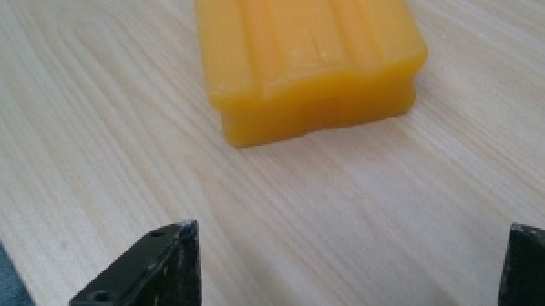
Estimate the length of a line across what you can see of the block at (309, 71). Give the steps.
Physical span: about 7.1 cm
Edge pixels: (203, 71), (418, 71)
Span in the image = 418 - 203 = 215 px
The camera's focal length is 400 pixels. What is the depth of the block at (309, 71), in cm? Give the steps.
Distance from the camera = focal length * physical span / span in the image = 400 * 7.1 / 215 = 13.2 cm
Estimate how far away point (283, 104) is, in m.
0.132
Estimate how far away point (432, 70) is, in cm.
15.6
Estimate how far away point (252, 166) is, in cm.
14.6
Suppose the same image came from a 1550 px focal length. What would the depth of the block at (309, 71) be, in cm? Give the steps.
Distance from the camera = focal length * physical span / span in the image = 1550 * 7.1 / 215 = 51.2 cm
